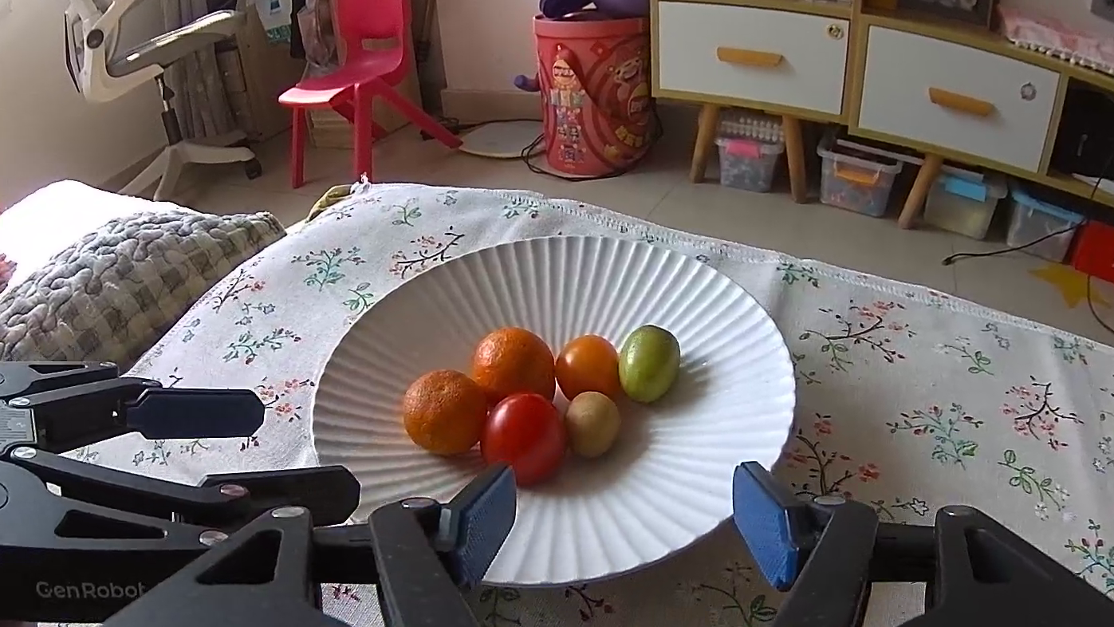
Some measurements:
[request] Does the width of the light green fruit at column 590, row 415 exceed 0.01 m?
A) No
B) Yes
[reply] B
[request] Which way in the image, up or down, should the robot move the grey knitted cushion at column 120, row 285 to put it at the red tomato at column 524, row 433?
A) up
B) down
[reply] B
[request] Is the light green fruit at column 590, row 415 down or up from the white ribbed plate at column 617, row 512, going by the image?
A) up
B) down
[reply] A
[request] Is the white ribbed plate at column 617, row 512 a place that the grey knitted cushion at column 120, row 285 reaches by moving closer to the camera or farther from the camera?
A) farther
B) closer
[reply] B
